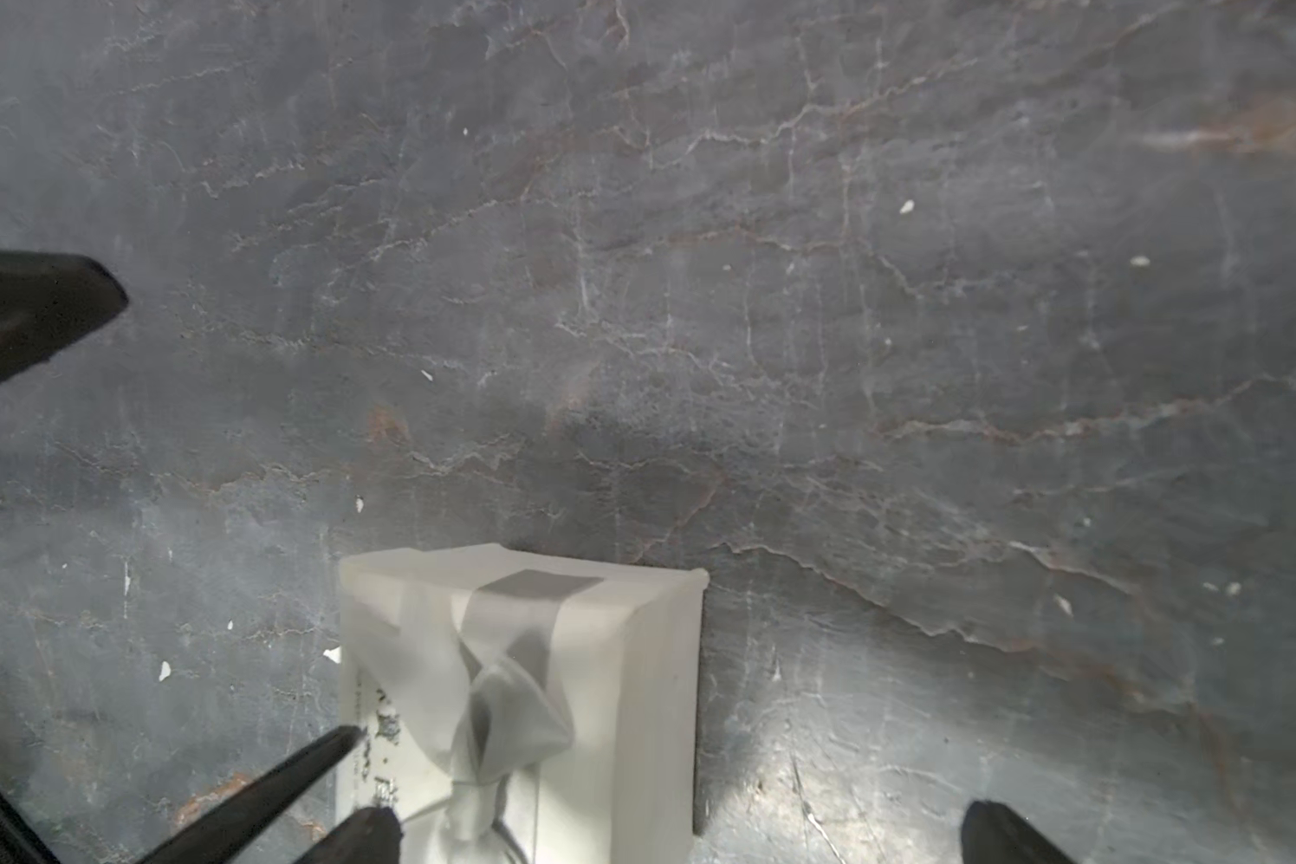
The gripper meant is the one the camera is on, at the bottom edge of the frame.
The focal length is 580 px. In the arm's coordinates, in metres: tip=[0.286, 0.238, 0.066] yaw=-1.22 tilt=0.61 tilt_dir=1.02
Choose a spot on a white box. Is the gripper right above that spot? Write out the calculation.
White box: at (599, 810)
Going straight down, the gripper lands at: (778, 718)
Gap right in the picture ≈ -0.020 m
Gap up in the picture ≈ -0.002 m
Picture right, in the arm's axes = (cos(yaw), sin(yaw)) = (cos(-1.22), sin(-1.22)) = (0.344, -0.939)
Picture up, in the arm's axes = (-sin(yaw), cos(yaw)) = (0.939, 0.344)
Move = gap right × picture right + gap up × picture up = -0.020 × (0.344, -0.939) + (-0.002) × (0.939, 0.344) = (-0.009, 0.018) m
Goal = tip + move = (0.286, 0.238) + (-0.009, 0.018) = (0.277, 0.256) m
Distance to move = √((-0.009)² + 0.018²) = 0.02012 m
Lined up (within 0.02 m)? 0.02012 ≥ 0.02, so no
